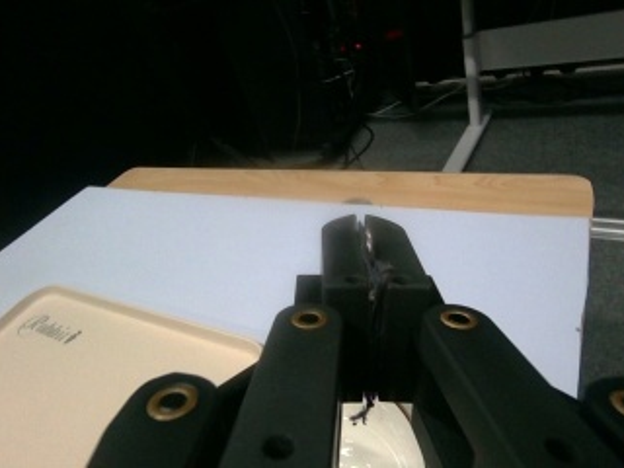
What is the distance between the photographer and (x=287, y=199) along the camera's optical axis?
0.55 metres

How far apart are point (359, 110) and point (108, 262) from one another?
1673 mm

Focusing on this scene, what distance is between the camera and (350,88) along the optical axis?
6.701ft

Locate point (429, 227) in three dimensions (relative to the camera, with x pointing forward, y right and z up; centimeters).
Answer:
(42.8, 12.0, 0.7)

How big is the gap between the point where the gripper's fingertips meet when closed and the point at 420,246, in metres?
0.31

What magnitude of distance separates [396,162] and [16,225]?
1311 millimetres

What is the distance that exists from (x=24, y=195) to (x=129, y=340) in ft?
3.10

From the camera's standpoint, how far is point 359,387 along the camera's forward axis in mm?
86

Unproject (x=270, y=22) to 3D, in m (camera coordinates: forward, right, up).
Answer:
(1.446, -0.142, 0.724)

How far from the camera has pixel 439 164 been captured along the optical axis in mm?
1635

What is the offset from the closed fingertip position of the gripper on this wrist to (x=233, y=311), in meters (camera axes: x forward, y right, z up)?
(0.304, -0.087, -0.069)

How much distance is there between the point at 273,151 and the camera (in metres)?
1.81

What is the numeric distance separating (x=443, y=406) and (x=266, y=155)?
1794 mm

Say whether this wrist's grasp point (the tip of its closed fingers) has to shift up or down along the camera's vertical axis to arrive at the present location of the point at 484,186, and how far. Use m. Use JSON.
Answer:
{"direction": "up", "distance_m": 0.061}

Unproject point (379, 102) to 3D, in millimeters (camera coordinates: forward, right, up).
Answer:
(2175, 348, 678)

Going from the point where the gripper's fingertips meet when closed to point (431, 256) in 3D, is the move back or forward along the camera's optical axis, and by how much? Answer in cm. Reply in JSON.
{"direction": "forward", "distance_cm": 28.2}

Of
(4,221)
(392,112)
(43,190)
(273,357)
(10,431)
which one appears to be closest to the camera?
(273,357)

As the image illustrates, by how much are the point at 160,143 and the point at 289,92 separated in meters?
0.52

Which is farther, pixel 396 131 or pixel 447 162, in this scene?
pixel 396 131

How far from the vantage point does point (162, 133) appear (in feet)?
5.09

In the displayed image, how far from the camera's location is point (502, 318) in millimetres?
321

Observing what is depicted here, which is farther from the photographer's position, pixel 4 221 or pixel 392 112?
pixel 392 112

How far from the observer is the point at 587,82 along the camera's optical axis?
179.9 cm

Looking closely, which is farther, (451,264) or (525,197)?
(525,197)

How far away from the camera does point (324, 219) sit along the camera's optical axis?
0.49 metres

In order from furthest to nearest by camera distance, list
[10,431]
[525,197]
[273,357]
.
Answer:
[525,197] > [10,431] > [273,357]

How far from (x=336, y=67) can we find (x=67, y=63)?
113.2 cm
